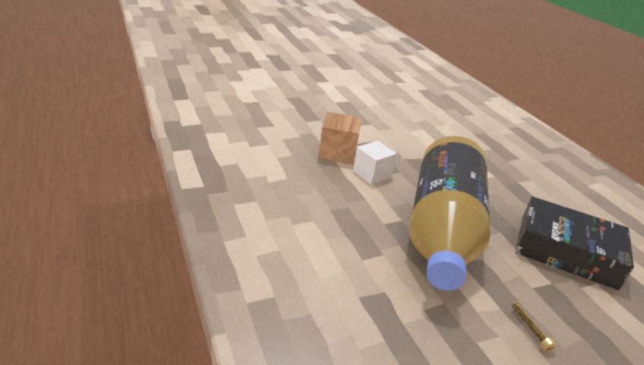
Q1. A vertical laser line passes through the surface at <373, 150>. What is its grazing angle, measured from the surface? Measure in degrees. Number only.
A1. 90

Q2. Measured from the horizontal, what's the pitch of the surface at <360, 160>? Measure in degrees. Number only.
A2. 90

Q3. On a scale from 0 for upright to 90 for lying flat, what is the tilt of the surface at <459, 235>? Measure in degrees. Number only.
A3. 56

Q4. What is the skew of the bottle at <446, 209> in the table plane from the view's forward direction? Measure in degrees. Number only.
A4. 11

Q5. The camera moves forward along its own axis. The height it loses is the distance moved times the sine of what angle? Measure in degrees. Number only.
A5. 34

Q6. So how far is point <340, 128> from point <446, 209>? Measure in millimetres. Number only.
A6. 190

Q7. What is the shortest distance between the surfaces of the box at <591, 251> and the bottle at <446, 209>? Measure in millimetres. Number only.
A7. 37

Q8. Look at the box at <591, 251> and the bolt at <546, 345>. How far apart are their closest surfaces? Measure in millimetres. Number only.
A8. 75

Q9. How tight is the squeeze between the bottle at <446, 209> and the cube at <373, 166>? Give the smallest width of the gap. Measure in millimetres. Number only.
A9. 29

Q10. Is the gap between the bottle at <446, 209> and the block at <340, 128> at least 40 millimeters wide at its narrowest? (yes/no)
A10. yes

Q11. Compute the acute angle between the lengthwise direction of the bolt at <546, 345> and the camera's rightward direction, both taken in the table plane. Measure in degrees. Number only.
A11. 71

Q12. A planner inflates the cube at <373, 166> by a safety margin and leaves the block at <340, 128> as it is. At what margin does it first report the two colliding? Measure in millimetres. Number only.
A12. 9

